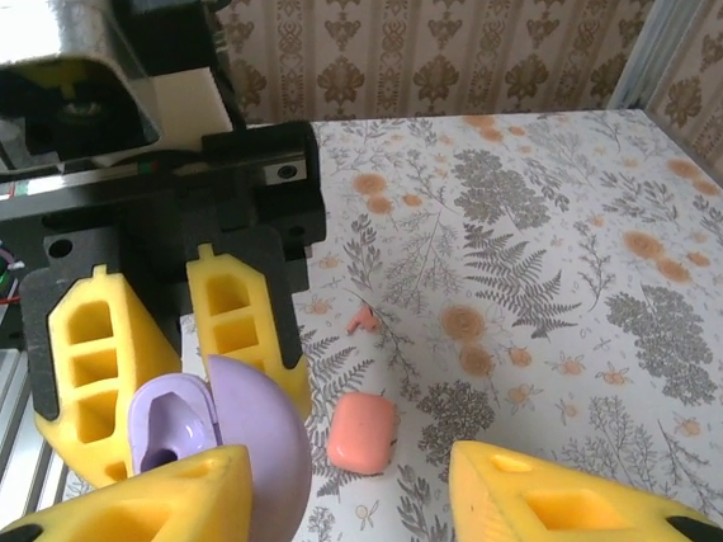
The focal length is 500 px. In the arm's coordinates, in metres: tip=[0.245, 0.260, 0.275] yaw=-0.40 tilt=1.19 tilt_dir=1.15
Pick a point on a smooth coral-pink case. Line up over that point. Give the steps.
Smooth coral-pink case: pixel (360, 433)
Where the gripper would land: below the picture
Error right in the picture: about 0.024 m
Error up in the picture: about 0.123 m
Picture right, in the arm's axes = (cos(yaw), sin(yaw)) = (cos(-0.40), sin(-0.40)) = (0.921, -0.389)
Picture up, in the arm's axes = (-sin(yaw), cos(yaw)) = (0.389, 0.921)
Move = error right * picture right + error up * picture up = 0.024 * (0.921, -0.389) + 0.123 * (0.389, 0.921) = (0.070, 0.104) m
Target = tip + move = (0.245, 0.260) + (0.070, 0.104) = (0.315, 0.364) m
Distance to move = sqrt(0.070^2 + 0.104^2) = 0.125 m
Lined up already (within 0.02 m)? 0.125 >= 0.02, so no
